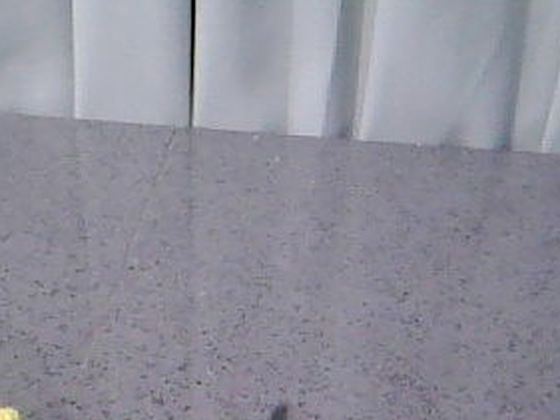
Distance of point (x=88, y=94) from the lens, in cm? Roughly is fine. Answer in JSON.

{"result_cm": 75}

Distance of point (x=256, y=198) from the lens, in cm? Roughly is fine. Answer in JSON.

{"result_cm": 66}

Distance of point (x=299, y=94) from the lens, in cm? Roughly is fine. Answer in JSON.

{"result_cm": 75}

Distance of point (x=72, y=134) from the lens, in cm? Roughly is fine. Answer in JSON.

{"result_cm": 74}

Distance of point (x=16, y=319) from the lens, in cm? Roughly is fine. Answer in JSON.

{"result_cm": 52}

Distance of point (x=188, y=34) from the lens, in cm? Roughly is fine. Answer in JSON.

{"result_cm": 72}

